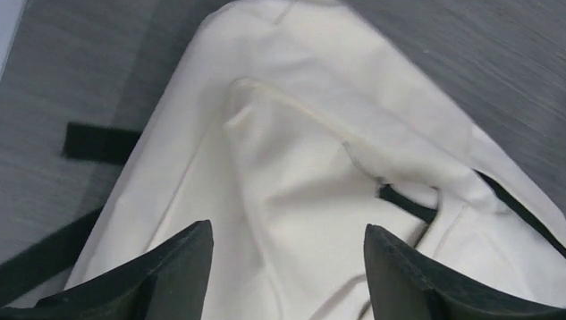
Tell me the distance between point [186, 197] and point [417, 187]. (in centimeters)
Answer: 14.9 centimetres.
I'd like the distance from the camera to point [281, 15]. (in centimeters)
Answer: 24.7 centimetres.
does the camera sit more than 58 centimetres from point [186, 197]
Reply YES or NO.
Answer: NO.
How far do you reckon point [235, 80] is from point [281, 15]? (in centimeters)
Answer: 5.2 centimetres.
